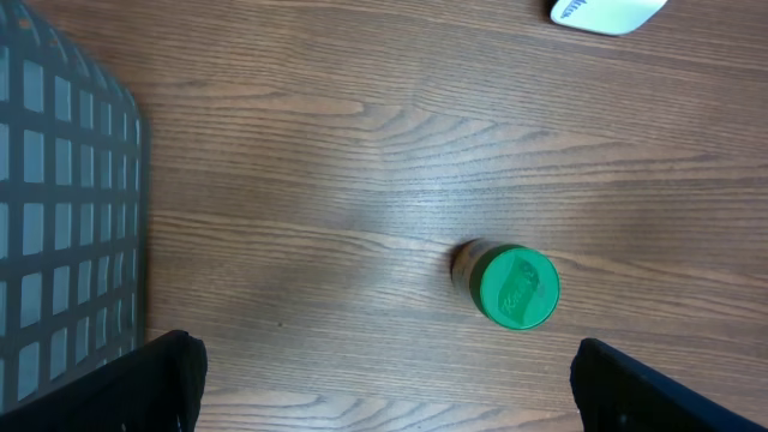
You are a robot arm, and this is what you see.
Right now, the green lid at 521,281 is 233 millimeters from the gripper tips.
